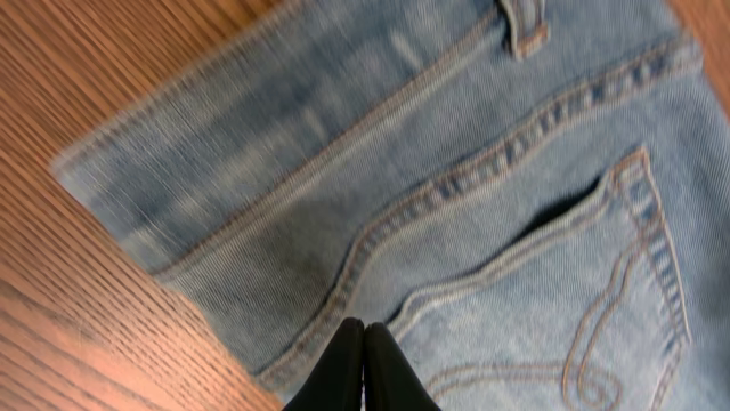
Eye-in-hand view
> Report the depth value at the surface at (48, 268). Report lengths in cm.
15.4 cm
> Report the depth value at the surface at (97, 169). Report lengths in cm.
14.6 cm
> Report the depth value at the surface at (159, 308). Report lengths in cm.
16.3 cm
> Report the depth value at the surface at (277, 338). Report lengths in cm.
17.1 cm
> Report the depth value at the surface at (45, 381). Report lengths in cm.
16.1 cm
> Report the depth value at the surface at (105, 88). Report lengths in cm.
14.5 cm
